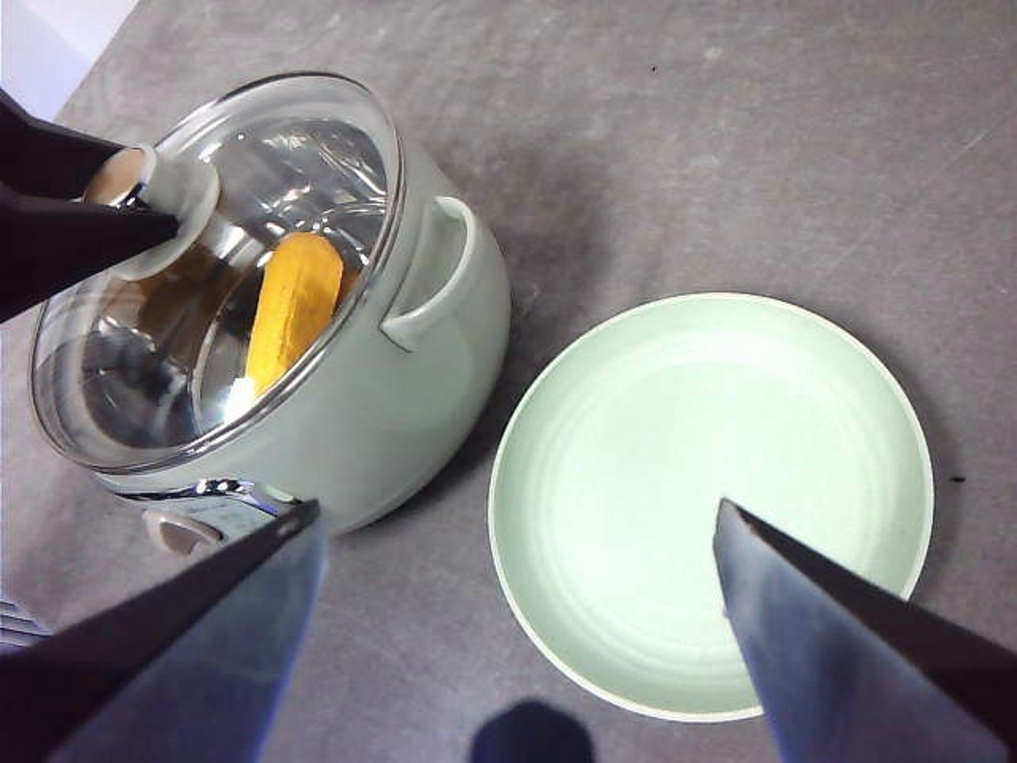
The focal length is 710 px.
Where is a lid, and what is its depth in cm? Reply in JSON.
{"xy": [139, 353], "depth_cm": 43.2}
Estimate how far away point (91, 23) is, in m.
0.938
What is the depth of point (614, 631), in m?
0.337
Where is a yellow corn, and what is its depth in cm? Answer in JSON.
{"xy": [302, 282], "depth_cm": 42.1}
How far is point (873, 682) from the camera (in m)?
0.076
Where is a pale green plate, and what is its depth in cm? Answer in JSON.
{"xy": [696, 398], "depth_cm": 36.8}
